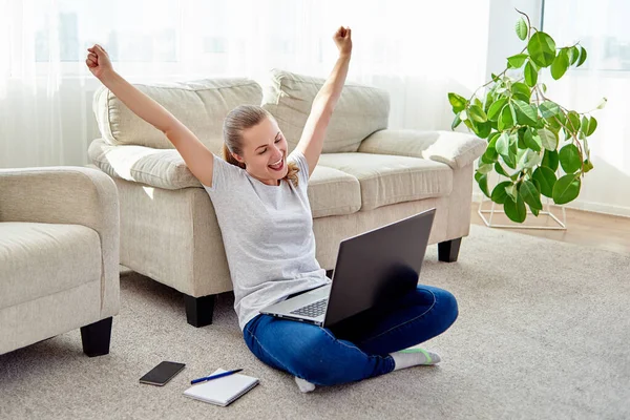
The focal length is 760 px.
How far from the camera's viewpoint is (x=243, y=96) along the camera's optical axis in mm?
3184

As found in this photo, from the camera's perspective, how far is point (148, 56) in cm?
346

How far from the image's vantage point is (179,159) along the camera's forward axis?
2430 mm

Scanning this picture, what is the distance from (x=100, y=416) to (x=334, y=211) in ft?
4.02

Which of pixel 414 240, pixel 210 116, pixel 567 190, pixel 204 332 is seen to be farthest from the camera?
pixel 567 190

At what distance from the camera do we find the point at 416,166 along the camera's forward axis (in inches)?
125

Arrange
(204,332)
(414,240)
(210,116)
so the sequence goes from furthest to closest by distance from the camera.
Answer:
(210,116) > (204,332) > (414,240)

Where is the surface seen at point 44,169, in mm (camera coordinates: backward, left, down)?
(-2281, 809, -121)

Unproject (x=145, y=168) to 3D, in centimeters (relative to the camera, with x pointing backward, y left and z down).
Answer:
(-253, 56, -14)

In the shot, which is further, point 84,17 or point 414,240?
point 84,17

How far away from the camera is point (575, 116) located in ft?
12.5

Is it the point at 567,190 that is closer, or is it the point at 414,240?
the point at 414,240

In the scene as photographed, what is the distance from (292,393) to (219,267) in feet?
2.05

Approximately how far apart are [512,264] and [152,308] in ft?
5.28

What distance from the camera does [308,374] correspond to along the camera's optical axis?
196cm

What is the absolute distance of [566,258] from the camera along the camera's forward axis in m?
3.50

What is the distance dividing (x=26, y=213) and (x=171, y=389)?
705 millimetres

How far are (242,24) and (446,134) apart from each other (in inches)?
45.8

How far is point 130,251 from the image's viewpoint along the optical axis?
2.77 m

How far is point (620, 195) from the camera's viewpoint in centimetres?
468

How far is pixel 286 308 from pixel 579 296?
1377mm

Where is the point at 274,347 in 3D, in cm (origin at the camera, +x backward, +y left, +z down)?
(-205, 11, 37)

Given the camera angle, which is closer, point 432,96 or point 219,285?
point 219,285
